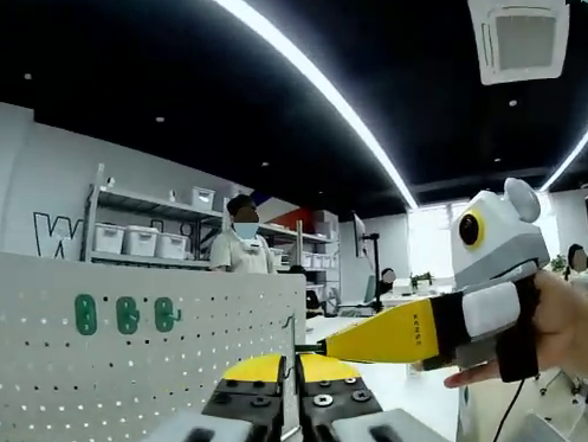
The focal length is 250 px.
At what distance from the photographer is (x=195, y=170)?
3.31 metres

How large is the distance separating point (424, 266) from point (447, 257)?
1.997 ft

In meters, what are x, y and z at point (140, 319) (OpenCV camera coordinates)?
(-0.177, 0.111, 0.233)

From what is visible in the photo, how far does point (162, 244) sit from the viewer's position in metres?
2.12

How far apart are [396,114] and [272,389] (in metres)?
3.03

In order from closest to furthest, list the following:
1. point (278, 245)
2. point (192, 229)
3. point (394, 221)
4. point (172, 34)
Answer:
point (172, 34) < point (192, 229) < point (278, 245) < point (394, 221)

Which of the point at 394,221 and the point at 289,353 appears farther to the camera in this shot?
the point at 394,221

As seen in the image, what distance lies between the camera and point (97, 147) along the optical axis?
2113 millimetres

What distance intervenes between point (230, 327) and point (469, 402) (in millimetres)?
1036

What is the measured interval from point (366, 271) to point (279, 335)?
5.23 metres

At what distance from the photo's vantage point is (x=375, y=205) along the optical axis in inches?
221.71

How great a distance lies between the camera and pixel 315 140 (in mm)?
3153

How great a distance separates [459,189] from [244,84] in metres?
4.79

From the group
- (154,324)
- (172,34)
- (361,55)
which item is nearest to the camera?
(154,324)

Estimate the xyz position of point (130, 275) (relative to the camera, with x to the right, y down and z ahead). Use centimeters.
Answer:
(-18.4, 5.9, 23.4)

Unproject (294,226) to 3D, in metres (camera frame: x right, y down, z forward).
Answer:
(0.000, 0.120, 5.112)

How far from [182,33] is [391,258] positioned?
224.91 inches

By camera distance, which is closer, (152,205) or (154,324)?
(154,324)

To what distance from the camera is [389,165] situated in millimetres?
3344

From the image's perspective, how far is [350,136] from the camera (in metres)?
3.11

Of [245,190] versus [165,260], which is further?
[245,190]

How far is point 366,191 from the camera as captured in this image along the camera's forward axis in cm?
491.3

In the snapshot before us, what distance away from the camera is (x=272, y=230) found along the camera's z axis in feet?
11.66
